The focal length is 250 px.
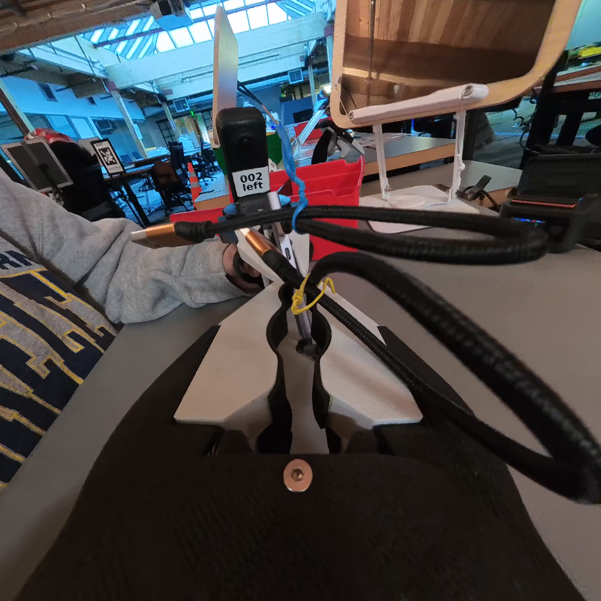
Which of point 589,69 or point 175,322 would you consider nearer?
point 175,322

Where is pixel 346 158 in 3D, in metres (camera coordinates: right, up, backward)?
(0.147, 0.451, -0.801)

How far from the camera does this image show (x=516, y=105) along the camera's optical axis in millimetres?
1911

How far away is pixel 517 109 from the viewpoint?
3222mm

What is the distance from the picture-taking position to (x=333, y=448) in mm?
167

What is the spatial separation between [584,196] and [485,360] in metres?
0.380

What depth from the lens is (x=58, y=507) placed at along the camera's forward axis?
0.568 feet

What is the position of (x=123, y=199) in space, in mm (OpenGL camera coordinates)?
(-2583, 1475, -3673)

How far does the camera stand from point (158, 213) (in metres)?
4.258

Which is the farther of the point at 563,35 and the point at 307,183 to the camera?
the point at 307,183

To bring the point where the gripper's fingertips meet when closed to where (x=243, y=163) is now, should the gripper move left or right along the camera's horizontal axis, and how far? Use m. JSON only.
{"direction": "left", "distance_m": 0.058}

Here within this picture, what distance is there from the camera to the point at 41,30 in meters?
3.904

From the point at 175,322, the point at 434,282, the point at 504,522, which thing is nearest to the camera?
the point at 504,522

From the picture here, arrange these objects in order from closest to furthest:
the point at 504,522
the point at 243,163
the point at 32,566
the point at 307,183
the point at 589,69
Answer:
1. the point at 504,522
2. the point at 32,566
3. the point at 243,163
4. the point at 307,183
5. the point at 589,69

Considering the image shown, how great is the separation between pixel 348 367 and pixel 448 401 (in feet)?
0.090

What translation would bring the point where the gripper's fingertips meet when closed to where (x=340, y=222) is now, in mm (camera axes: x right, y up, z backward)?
(53, 91, -182)

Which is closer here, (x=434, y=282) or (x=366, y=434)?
(x=366, y=434)

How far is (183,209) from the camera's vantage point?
4.344 m

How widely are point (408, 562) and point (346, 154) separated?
0.894 m

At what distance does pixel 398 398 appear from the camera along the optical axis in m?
0.069

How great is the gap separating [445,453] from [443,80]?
0.475 meters

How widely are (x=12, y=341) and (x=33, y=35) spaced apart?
6780mm

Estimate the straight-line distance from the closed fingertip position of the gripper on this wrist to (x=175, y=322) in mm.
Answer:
244

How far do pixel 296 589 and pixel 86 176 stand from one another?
297.4cm

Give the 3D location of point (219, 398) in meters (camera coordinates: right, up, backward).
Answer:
(-0.022, -0.027, -0.070)

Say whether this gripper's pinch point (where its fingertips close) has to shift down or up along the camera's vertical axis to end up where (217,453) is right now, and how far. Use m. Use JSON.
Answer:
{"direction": "down", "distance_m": 0.050}

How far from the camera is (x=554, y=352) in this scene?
0.192 m
